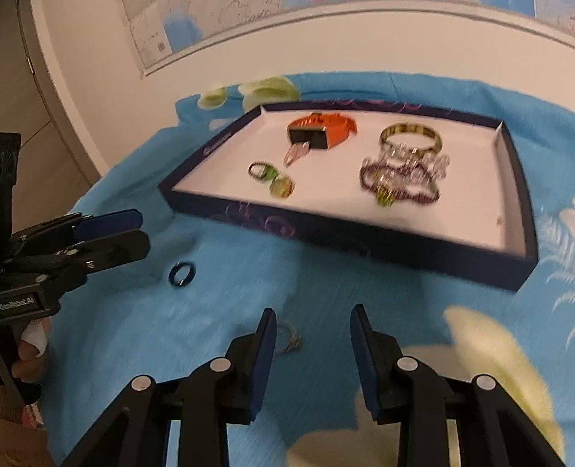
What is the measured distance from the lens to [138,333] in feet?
0.53

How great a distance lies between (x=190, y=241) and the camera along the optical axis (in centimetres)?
21.3

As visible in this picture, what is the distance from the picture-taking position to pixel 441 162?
0.19 m

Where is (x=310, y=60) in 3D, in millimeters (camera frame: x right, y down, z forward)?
(29, -265, 345)

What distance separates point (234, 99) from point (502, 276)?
47.7 centimetres

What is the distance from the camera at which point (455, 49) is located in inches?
8.82

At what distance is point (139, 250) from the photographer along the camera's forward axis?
0.467 feet

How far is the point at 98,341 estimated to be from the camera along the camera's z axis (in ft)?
0.54

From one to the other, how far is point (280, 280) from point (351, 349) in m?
0.06

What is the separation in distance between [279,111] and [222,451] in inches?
13.74

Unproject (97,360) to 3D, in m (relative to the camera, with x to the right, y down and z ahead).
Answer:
(-0.151, 0.094, 0.151)

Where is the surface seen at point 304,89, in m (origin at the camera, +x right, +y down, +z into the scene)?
(0.021, -0.220, 0.364)

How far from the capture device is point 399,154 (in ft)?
0.69

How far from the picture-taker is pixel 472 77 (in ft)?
0.78

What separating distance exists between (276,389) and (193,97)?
0.57m

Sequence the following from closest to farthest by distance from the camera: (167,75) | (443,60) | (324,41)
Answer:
(443,60), (324,41), (167,75)

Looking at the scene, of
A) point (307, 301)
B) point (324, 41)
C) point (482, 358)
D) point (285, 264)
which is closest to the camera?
point (482, 358)

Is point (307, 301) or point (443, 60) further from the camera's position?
point (443, 60)

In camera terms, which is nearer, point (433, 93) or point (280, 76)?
point (433, 93)

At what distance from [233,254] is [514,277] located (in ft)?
0.59

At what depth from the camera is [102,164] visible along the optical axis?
108.7 cm

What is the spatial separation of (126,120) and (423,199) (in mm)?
925

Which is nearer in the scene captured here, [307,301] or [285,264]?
[307,301]
